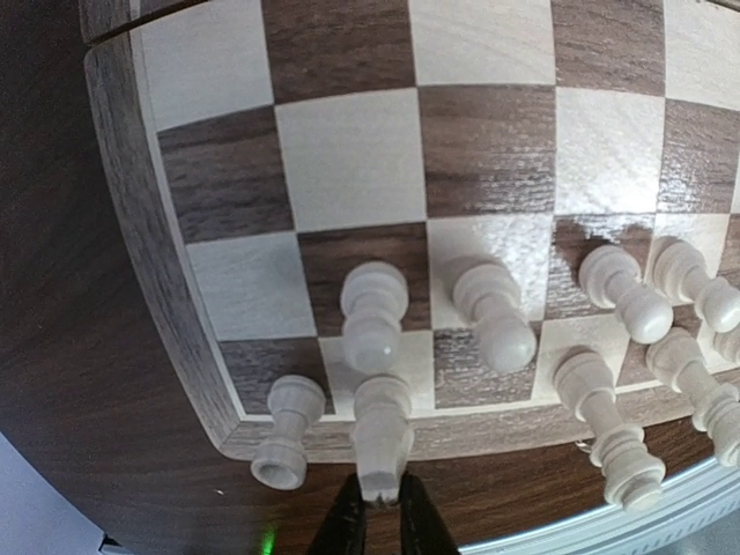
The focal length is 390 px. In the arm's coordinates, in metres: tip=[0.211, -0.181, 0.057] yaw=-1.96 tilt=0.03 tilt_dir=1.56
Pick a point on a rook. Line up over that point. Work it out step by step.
Rook: at (289, 431)
Where the gripper would land: (387, 421)
Offset right in the picture: about -0.025 m
Offset up in the picture: about 0.014 m (measured in the arm's xy plane; from this camera angle, the point appears below the landing spot)
Picture right, in the arm's axes = (cos(yaw), sin(yaw)) = (cos(-1.96), sin(-1.96)) = (-0.379, -0.925)
Picture up, in the arm's axes = (-sin(yaw), cos(yaw)) = (0.925, -0.379)
Move = offset right * picture right + offset up * picture up = -0.025 * (-0.379, -0.925) + 0.014 * (0.925, -0.379) = (0.022, 0.018) m
Target = tip + move = (0.211, -0.181) + (0.022, 0.018) = (0.233, -0.163) m
Length of the move = sqrt(0.022^2 + 0.018^2) = 0.028 m
Lined up before moving (within 0.02 m)? 0.028 >= 0.02, so no
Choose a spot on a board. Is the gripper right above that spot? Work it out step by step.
Board: at (135, 231)
Where the gripper would land: (387, 421)
Offset right in the picture: about -0.067 m
Offset up in the picture: about 0.063 m
Picture right, in the arm's axes = (cos(yaw), sin(yaw)) = (cos(-1.96), sin(-1.96)) = (-0.379, -0.925)
Picture up, in the arm's axes = (-sin(yaw), cos(yaw)) = (0.925, -0.379)
Move = offset right * picture right + offset up * picture up = -0.067 * (-0.379, -0.925) + 0.063 * (0.925, -0.379) = (0.084, 0.038) m
Target = tip + move = (0.211, -0.181) + (0.084, 0.038) = (0.295, -0.143) m
Length of the move = sqrt(0.084^2 + 0.038^2) = 0.092 m
Lined up (within 0.02 m)? 0.092 >= 0.02, so no
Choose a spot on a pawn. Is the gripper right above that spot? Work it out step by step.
Pawn: at (372, 310)
Where the gripper would land: (387, 421)
Offset right in the picture: about -0.002 m
Offset up in the picture: about 0.051 m
Picture right, in the arm's axes = (cos(yaw), sin(yaw)) = (cos(-1.96), sin(-1.96)) = (-0.379, -0.925)
Picture up, in the arm's axes = (-sin(yaw), cos(yaw)) = (0.925, -0.379)
Move = offset right * picture right + offset up * picture up = -0.002 * (-0.379, -0.925) + 0.051 * (0.925, -0.379) = (0.048, -0.017) m
Target = tip + move = (0.211, -0.181) + (0.048, -0.017) = (0.259, -0.198) m
Length of the move = sqrt(0.048^2 + (-0.017)^2) = 0.051 m
Lined up (within 0.02 m)? 0.051 >= 0.02, so no
